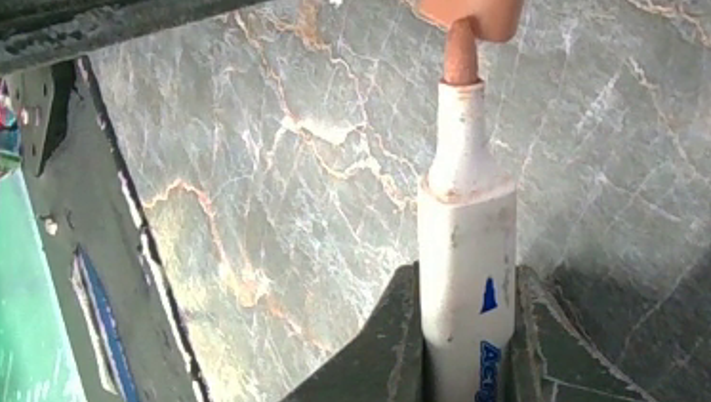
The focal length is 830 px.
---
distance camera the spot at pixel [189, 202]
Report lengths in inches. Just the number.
11.4
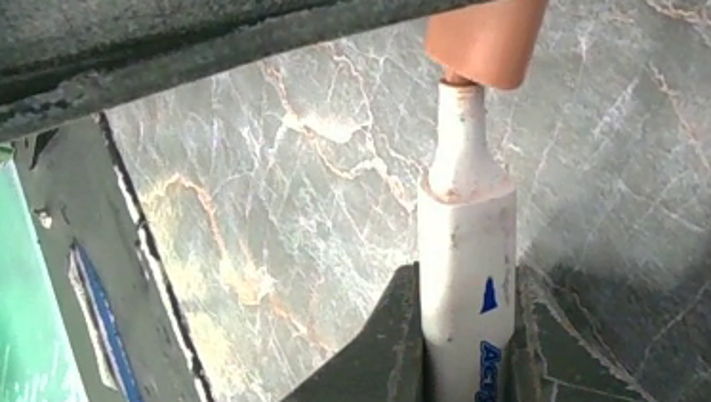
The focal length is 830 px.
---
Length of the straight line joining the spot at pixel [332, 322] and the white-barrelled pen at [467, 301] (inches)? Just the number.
4.5
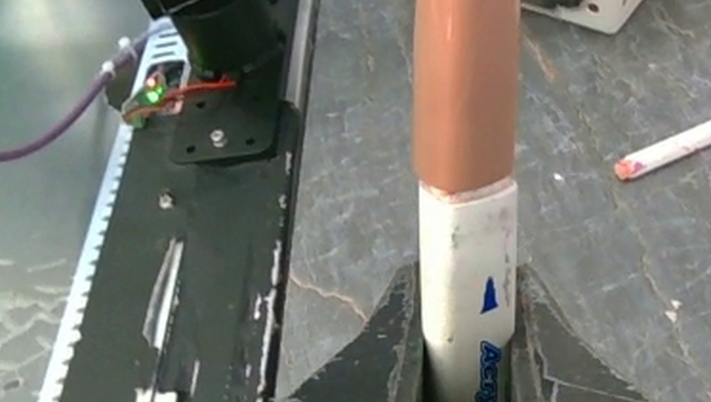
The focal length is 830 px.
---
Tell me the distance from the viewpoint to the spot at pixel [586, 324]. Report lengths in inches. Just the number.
16.3
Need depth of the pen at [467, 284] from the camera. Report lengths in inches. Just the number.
3.9
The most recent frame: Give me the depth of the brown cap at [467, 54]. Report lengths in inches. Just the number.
3.5
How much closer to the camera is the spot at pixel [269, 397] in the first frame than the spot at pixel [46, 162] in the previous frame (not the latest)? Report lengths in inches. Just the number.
6.6
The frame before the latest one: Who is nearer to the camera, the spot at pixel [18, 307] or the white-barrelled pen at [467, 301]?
white-barrelled pen at [467, 301]
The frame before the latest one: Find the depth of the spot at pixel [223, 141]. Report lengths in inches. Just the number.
10.1
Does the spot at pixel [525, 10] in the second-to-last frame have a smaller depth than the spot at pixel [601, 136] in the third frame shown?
yes
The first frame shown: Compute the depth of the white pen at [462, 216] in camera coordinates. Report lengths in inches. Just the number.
4.0
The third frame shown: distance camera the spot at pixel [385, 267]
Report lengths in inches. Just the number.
18.5
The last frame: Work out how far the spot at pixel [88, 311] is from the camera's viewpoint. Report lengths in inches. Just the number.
19.8
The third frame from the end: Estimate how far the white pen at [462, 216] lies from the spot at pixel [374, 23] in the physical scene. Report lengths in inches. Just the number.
3.7
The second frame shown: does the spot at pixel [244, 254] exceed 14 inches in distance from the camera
no
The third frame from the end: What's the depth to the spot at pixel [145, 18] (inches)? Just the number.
3.5
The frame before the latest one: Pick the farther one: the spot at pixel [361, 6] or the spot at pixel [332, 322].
spot at pixel [332, 322]
